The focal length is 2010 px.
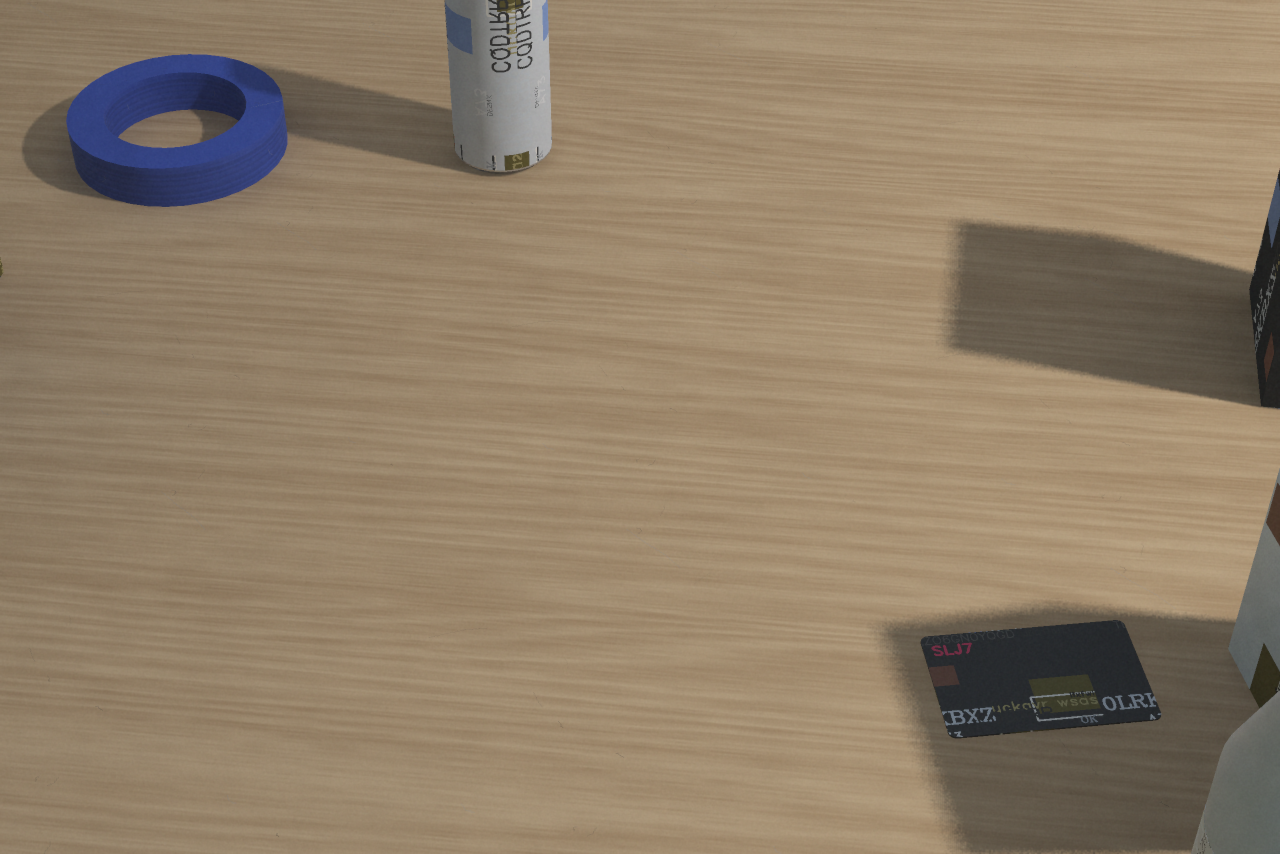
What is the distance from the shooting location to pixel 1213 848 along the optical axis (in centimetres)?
60.3

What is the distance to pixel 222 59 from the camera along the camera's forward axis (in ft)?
3.69

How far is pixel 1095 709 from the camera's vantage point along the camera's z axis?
31.32 inches

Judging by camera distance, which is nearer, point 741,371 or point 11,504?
point 11,504

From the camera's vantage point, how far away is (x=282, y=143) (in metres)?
1.09

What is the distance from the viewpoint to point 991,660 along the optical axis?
0.81m

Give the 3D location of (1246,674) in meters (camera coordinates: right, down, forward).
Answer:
(0.243, 0.099, 0.805)

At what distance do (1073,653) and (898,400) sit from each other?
170 millimetres

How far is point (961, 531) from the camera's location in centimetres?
87.3

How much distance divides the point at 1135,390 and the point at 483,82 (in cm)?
36.5

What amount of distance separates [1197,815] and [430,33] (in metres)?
0.67

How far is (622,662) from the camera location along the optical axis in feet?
2.67

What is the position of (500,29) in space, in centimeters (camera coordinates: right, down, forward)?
(-7.1, -20.2, 101.9)

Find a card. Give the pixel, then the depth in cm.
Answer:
[1038, 679], 80.7 cm

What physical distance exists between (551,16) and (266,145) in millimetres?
223

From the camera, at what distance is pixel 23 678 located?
2.649 feet

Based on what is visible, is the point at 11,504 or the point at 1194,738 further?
the point at 11,504

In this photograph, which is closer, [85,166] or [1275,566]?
[1275,566]
